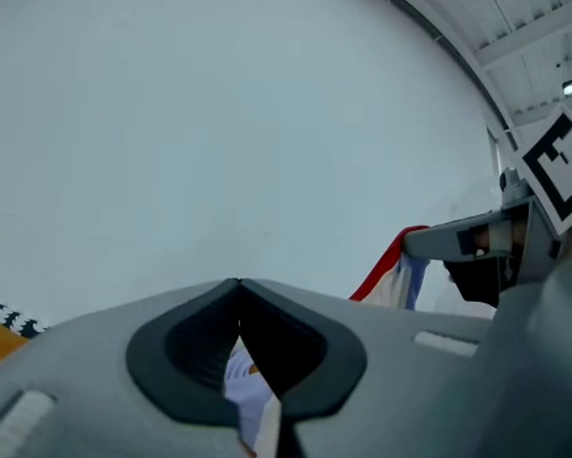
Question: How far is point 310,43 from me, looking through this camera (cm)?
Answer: 56.8 centimeters

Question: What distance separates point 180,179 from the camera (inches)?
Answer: 17.0 inches

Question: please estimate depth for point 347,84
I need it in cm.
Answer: 65.1 centimeters

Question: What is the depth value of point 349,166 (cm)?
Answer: 66.8 centimeters

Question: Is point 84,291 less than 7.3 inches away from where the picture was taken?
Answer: No

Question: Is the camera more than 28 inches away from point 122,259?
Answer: No

